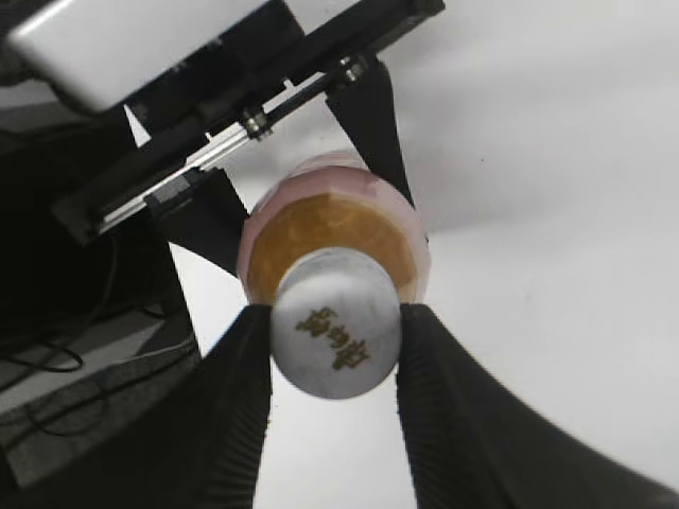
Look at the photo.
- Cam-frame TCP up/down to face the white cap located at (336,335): Up.
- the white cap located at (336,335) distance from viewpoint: 10.2 centimeters.
